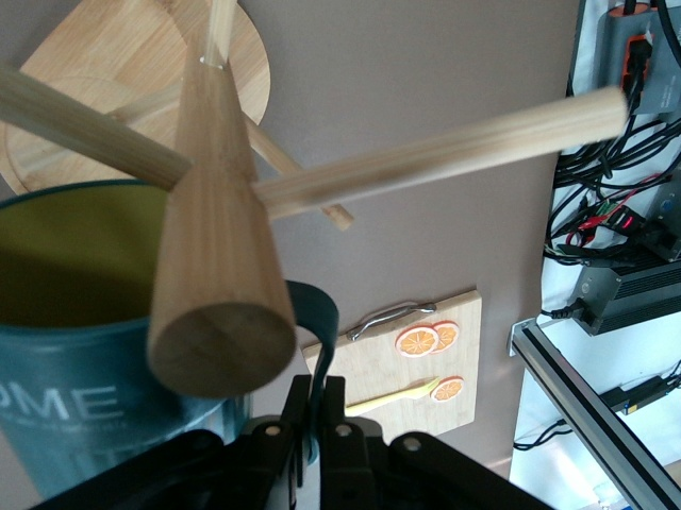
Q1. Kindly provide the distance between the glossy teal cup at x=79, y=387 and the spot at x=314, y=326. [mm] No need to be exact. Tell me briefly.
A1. Straight line: 59 millimeters.

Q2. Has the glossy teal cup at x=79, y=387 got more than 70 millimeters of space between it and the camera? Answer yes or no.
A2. Yes.

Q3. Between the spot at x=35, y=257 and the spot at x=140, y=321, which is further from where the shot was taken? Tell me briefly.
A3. The farther one is the spot at x=35, y=257.

